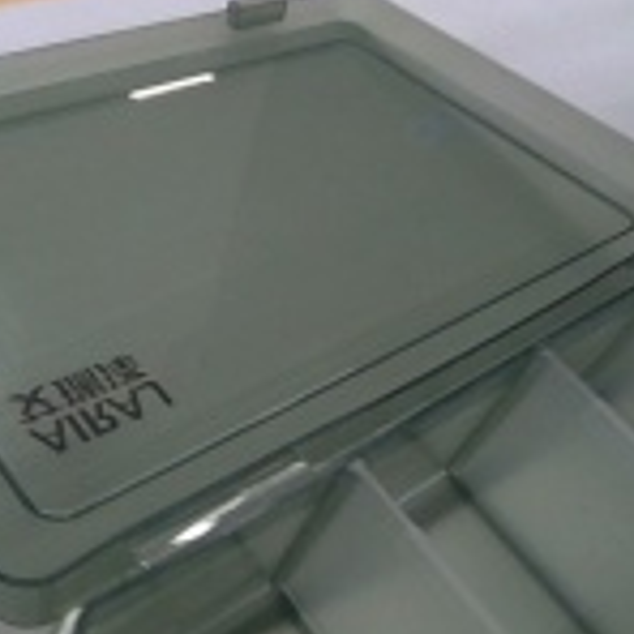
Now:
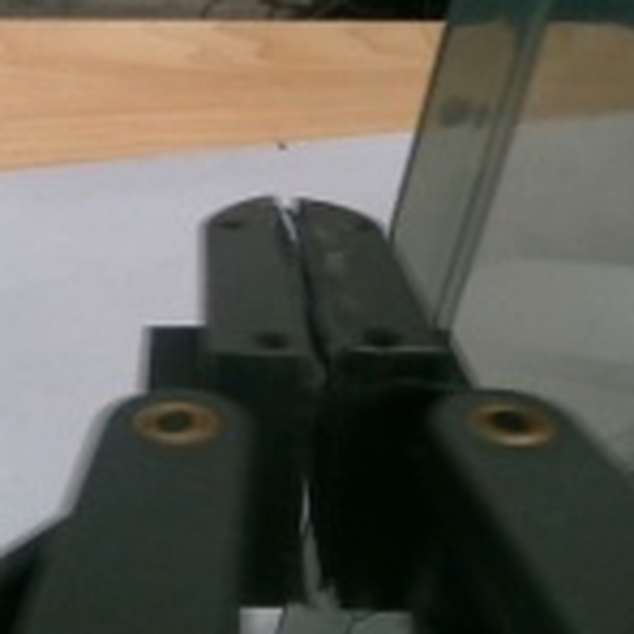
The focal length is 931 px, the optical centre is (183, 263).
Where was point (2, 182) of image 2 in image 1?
out of view
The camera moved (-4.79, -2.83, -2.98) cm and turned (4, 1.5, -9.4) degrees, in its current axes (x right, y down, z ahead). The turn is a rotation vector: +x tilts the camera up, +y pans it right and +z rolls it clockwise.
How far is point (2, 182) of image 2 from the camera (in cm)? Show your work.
Same point in image 1: out of view, so can't triangulate
Depth ≈ 26.5 cm
